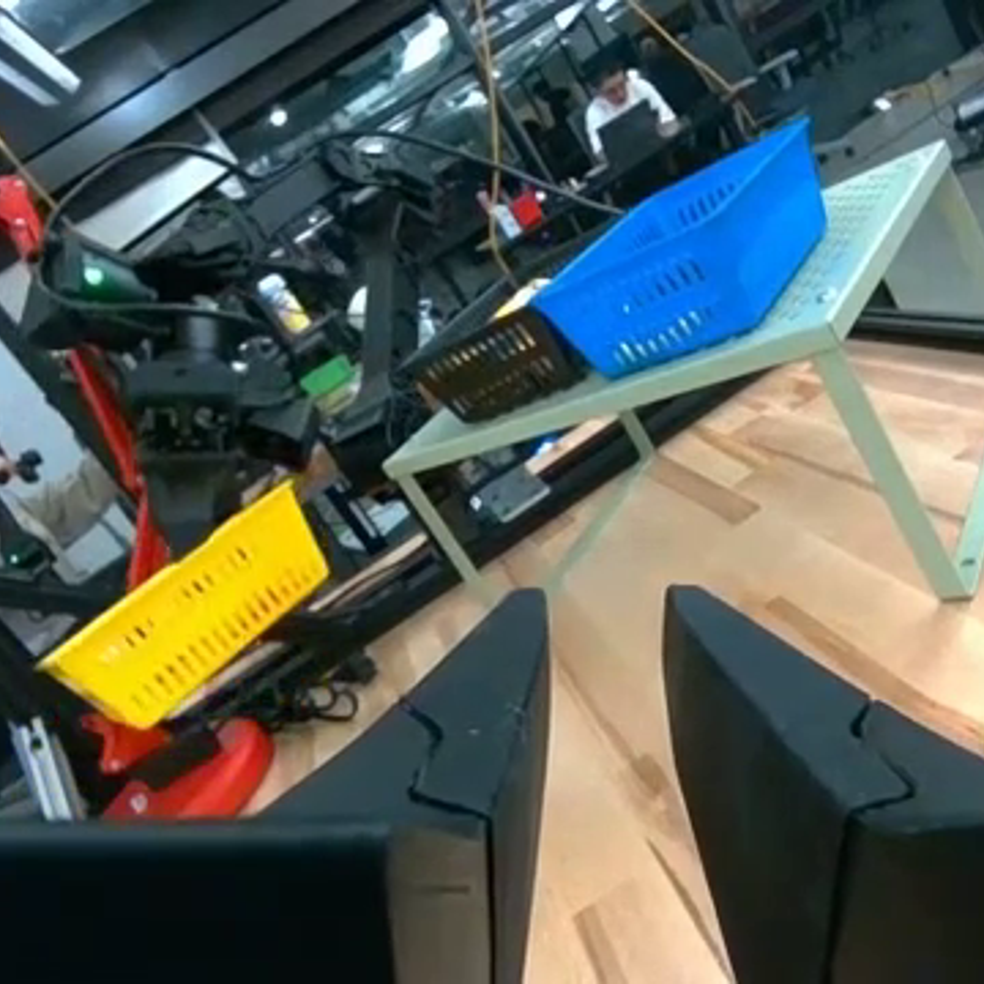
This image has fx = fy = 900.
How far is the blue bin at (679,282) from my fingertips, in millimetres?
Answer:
320 mm
